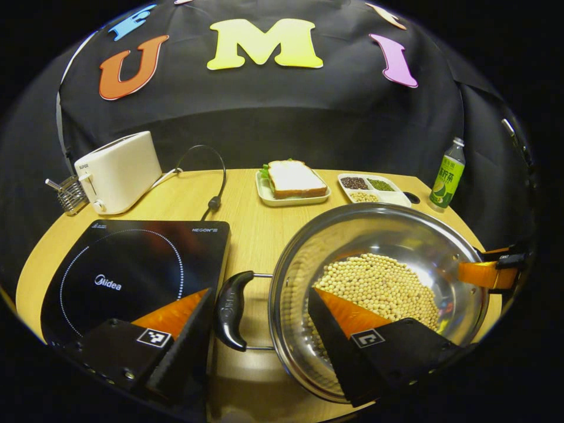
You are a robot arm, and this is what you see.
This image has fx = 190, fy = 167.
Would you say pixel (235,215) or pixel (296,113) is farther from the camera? pixel (296,113)
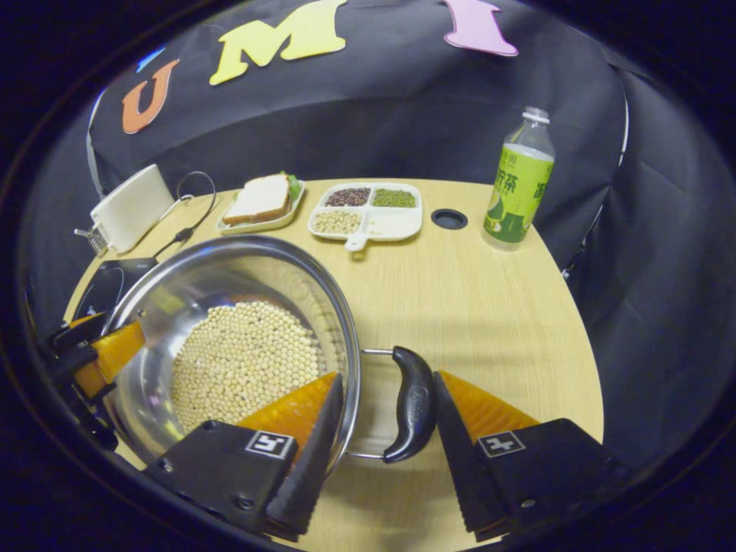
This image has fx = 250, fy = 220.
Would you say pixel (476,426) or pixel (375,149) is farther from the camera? pixel (375,149)
